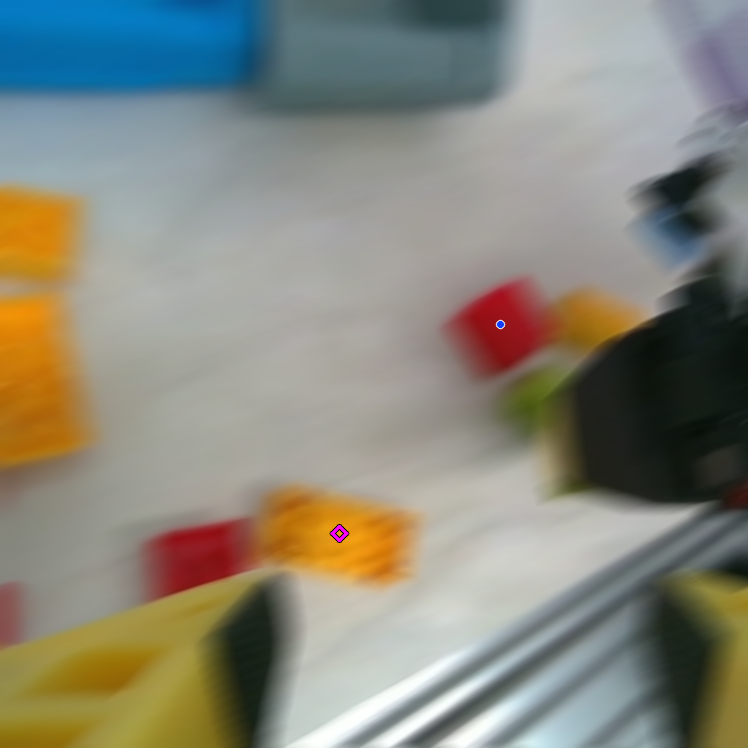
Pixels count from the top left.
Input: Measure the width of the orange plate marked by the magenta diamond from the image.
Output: around 3.2 centimetres
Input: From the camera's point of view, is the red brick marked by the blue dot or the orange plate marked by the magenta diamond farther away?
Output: the red brick
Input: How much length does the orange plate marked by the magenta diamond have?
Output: around 6.3 centimetres
